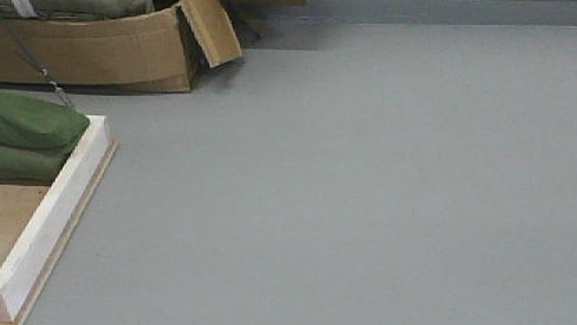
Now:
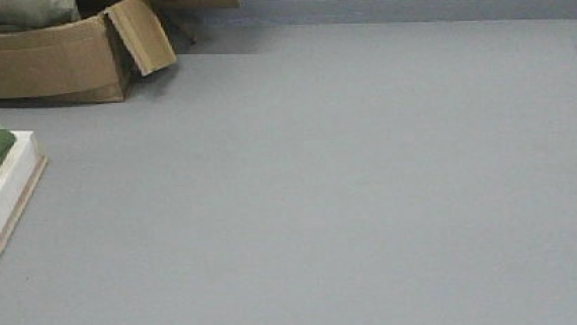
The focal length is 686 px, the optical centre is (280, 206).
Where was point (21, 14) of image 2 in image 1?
[100, 4]
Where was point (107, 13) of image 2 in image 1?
[180, 5]
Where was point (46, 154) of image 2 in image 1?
[117, 139]
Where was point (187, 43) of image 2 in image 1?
[254, 38]
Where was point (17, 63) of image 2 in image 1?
[93, 51]
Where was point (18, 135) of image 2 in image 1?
[92, 119]
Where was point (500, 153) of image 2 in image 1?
[565, 157]
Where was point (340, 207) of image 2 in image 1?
[401, 202]
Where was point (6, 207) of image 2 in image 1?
[79, 186]
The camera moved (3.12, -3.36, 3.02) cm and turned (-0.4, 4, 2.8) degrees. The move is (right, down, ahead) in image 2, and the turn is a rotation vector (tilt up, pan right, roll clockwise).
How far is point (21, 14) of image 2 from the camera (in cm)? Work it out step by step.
In image 1: (100, 4)
Lens distortion: small
Corrected for the turn = (100, 4) rotated by (0.4, -4, -2.8) degrees = (37, 5)
Shift in x = 37 − 21 = 16 px
Pixels from centre = 37 − 280 = -243 px
Depth = (focal length × move right − pixels from centre × move ahead) ÷ shift = (686 × 3.12 − (-243) × 3.02) ÷ 16 = (2140.32 − (-733.86)) ÷ 16 = 2874.18 ÷ 16 = 179.6 cm
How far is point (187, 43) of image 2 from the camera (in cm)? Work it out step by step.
In image 1: (254, 38)
Lens distortion: small
Corrected for the turn = (254, 38) rotated by (0.4, -4, -2.8) degrees = (197, 35)
Shift in x = 197 − 187 = 10 px
Pixels from centre = 197 − 280 = -83 px
Depth = (focal length × move right − pixels from centre × move ahead) ÷ shift = (686 × 3.12 − (-83) × 3.02) ÷ 10 = (2140.32 − (-250.66)) ÷ 10 = 2390.98 ÷ 10 = 239.1 cm
